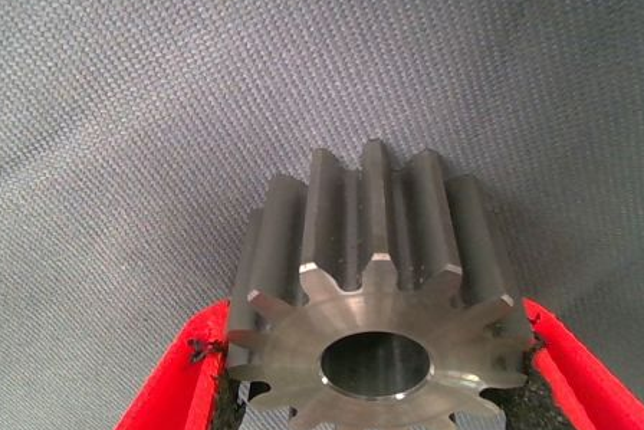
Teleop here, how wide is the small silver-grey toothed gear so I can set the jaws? 40 millimetres
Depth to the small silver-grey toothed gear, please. 72 millimetres
